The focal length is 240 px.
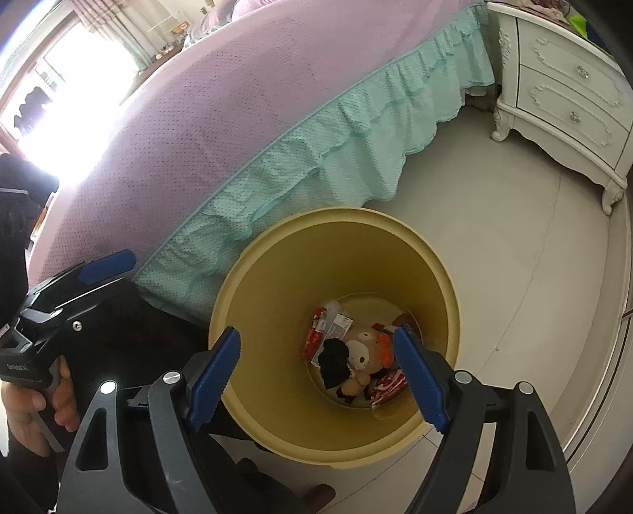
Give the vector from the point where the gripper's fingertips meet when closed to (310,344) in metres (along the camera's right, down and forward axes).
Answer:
(-0.010, 0.114, 0.316)

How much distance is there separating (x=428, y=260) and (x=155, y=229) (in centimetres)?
29.9

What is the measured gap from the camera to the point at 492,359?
14.05 inches

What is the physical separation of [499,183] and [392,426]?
0.633 metres

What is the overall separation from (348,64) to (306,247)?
0.270 m

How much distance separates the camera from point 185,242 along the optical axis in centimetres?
26.8

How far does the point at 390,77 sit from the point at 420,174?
13.40 inches

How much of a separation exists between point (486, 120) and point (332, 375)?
0.911 m

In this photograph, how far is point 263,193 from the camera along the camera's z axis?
305mm

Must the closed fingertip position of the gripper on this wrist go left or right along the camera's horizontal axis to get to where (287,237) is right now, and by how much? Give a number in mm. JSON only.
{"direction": "left", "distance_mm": 38}

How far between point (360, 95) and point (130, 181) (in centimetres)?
32.0

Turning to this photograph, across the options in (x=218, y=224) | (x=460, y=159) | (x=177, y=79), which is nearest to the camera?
(x=177, y=79)

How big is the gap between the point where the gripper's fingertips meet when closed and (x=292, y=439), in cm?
17.6

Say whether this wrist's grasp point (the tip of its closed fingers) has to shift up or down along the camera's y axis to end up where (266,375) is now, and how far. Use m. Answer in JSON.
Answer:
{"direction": "down", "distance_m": 0.129}

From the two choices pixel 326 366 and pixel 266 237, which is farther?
pixel 326 366

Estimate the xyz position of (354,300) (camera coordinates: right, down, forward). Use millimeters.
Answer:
(79, 71, 488)

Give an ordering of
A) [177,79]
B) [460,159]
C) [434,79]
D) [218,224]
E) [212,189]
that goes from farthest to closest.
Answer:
[460,159]
[434,79]
[218,224]
[212,189]
[177,79]

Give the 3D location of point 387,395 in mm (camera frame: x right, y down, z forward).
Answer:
(121, 220, 357)

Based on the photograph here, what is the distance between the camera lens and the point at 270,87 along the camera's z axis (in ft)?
0.703

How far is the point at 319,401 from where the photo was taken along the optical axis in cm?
38.6

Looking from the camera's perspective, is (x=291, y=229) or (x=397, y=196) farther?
(x=397, y=196)

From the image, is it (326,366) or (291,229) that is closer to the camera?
(291,229)

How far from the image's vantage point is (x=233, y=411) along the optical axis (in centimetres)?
22.9

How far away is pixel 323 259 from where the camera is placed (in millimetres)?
369

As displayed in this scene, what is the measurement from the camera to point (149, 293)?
0.896 feet

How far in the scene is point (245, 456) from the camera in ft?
1.478

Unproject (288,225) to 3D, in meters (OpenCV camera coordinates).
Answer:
(-0.035, -0.051, 0.306)
